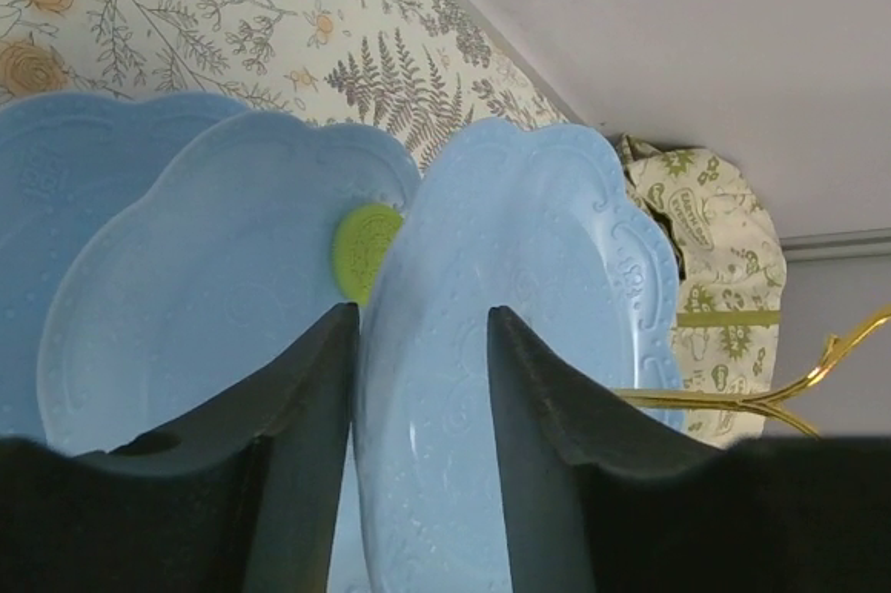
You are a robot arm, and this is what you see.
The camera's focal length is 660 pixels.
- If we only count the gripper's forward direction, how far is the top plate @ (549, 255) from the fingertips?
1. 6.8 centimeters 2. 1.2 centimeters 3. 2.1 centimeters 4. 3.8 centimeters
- 4
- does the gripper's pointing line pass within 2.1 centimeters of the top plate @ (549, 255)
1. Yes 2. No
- 2
